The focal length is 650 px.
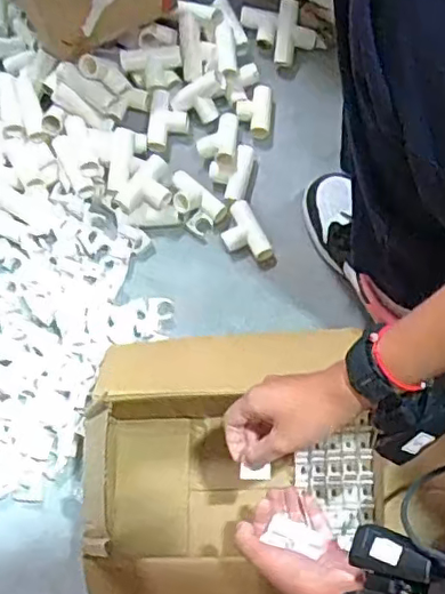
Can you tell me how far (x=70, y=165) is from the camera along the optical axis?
32.13 inches

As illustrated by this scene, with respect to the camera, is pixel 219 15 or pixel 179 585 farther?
pixel 219 15

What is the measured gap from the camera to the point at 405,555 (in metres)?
0.42

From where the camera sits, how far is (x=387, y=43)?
39.1 centimetres

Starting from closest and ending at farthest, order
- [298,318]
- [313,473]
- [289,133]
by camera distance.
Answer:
[313,473] < [298,318] < [289,133]

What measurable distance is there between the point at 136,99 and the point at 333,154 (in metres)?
0.25

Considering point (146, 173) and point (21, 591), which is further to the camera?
point (146, 173)

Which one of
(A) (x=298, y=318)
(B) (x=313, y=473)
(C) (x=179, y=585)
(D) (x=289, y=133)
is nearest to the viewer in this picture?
(C) (x=179, y=585)

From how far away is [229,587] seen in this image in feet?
1.87

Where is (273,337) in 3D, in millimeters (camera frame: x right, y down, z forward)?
(57, 46, 691)

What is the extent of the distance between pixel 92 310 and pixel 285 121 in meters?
0.34

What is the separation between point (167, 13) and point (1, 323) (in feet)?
1.40

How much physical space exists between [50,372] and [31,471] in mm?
109

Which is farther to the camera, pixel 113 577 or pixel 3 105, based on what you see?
pixel 3 105

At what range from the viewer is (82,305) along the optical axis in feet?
2.53

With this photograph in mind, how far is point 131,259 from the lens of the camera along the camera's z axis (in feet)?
2.62

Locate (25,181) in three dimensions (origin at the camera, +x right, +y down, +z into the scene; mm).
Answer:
(-225, -129, 823)

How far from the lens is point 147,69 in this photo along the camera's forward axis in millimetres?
860

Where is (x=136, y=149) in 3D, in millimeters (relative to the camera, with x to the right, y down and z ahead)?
(-98, -171, 828)

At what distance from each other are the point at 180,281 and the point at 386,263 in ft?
0.92

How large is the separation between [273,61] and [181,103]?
0.455 feet

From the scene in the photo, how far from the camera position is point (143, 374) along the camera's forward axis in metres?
0.70

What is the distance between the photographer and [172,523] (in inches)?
26.65
